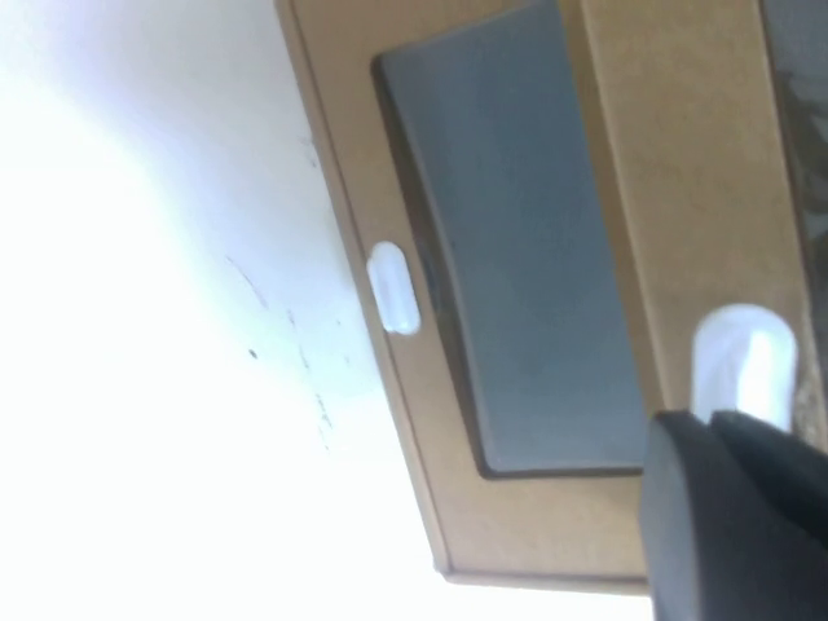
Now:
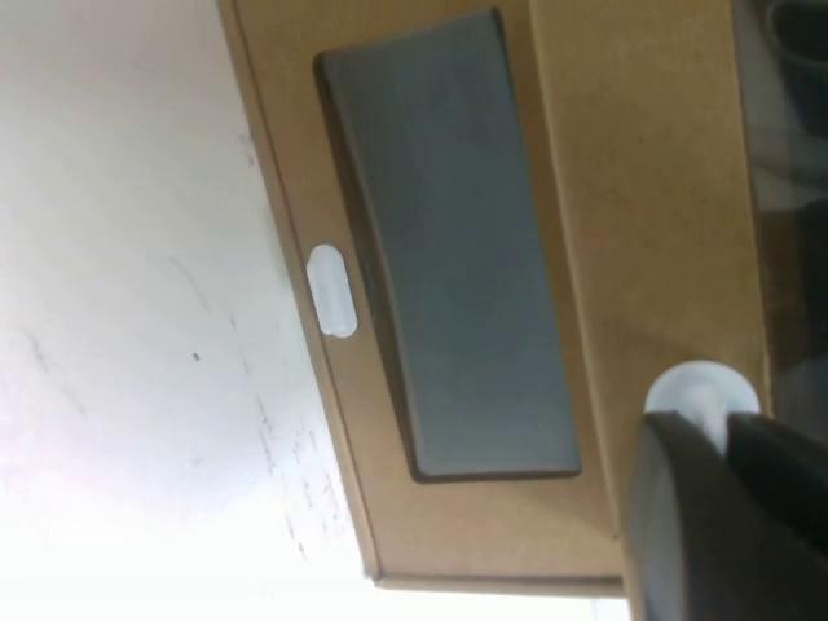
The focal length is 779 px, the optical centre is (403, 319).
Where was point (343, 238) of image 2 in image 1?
[404, 236]
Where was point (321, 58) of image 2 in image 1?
[379, 59]
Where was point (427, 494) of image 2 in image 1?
[496, 491]
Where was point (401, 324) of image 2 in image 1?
[464, 319]
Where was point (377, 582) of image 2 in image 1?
[447, 578]
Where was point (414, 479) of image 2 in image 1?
[482, 475]
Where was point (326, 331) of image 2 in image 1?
[389, 328]
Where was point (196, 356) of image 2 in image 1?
[253, 354]
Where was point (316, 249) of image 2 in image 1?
[376, 246]
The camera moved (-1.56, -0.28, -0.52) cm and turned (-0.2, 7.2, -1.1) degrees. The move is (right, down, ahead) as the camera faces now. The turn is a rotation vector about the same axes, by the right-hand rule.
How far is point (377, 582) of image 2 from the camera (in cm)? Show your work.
Match in image 1: (447, 578)
Lens distortion: small
With the camera's turn undone = (447, 578) rotated by (0.2, -7.2, 1.1) degrees = (344, 575)
Shift in x = 344 − 377 = -33 px
Pixels from centre = 344 − 403 = -59 px
Depth = (focal length × move right − pixels from centre × move ahead) / shift = (779 × (-1.56) − (-59) × (-0.52)) / (-33) = (-1215.24 − 30.68) / (-33) = -1245.92 / (-33) = 37.8 cm
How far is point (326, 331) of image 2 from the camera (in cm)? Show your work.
Match in image 1: (389, 328)
Lens distortion: small
With the camera's turn undone = (389, 328) rotated by (0.2, -7.2, 1.1) degrees = (290, 324)
Shift in x = 290 − 326 = -36 px
Pixels from centre = 290 − 403 = -113 px
Depth = (focal length × move right − pixels from centre × move ahead) / shift = (779 × (-1.56) − (-113) × (-0.52)) / (-36) = (-1215.24 − 58.76) / (-36) = -1274 / (-36) = 35.4 cm
